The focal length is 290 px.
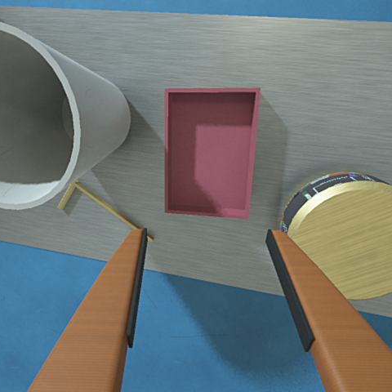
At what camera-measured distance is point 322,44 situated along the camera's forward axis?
0.195 metres

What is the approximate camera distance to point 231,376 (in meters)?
0.284

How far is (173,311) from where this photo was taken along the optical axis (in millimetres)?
271

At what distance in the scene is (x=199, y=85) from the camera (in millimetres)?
211

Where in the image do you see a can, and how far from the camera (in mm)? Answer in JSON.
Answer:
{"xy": [359, 232], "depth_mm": 192}

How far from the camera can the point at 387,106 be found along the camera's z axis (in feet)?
0.662

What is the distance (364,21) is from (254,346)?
10.38 inches

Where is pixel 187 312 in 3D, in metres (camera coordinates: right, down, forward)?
(-0.009, 0.109, 0.269)

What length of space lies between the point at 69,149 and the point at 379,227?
22.1 cm

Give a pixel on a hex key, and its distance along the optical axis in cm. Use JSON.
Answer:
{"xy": [98, 201], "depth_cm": 24.2}

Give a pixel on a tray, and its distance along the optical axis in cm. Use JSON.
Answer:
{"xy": [210, 150], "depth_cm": 22.0}

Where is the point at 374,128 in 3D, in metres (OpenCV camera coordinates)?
(0.119, -0.046, 0.206)

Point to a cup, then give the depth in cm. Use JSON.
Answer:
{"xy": [15, 114], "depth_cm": 18.2}

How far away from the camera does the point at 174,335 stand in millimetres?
279

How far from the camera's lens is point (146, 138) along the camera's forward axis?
8.90 inches

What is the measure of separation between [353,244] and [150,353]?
21.5cm

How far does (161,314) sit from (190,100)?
19.4 centimetres

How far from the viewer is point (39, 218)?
0.259 metres
